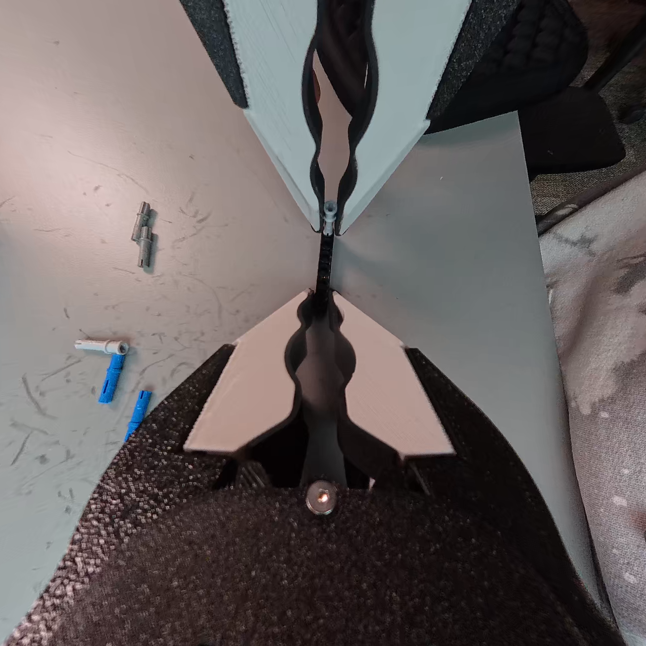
> Which is closest to the camera between the scratched grey table @ (175, 105) and the light grey pin @ (103, 347)?
the light grey pin
> The thin black lego beam @ (324, 265) is it farther from camera than point (128, 79)?
no
> Assess if point (489, 183) is at a larger distance from the camera than point (435, 20).
yes
> I want to know how far the scratched grey table @ (175, 105) is from the light grey pin @ (103, 347).
about 16.0 centimetres
> Check whether the distance from the camera to point (236, 472) exceeds 13 centimetres.
no
> What distance is point (6, 626) from the camera at?
about 11.5 centimetres
> Now find how far point (20, 408) is from the thin black lego beam @ (324, 265).
about 16.9 centimetres
